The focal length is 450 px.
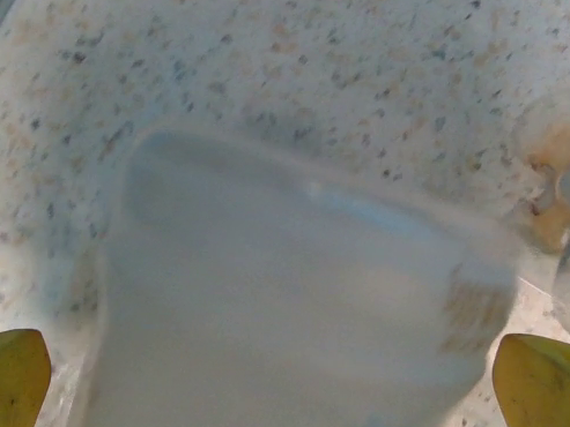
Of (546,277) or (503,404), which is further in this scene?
(546,277)

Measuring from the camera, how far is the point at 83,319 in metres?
0.117

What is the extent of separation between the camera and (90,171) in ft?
0.368

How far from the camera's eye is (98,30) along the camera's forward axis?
10.8 centimetres

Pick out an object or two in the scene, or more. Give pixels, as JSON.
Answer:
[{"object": "blurred clear bottle", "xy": [287, 308]}]

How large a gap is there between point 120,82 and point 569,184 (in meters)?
0.117

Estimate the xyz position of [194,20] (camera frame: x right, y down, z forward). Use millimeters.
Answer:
(-22, -48, 109)

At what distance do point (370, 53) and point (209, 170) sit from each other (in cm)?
5.0

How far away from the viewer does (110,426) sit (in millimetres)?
119

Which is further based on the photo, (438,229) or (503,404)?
(438,229)

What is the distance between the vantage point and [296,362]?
11.7 centimetres

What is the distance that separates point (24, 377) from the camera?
8.5cm

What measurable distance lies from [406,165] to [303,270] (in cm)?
3.8

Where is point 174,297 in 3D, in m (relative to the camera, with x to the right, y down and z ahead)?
(-0.028, 0.021, 0.114)

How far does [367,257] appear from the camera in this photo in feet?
0.376

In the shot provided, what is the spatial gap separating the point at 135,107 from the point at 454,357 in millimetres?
104

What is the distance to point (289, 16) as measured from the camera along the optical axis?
0.110 m
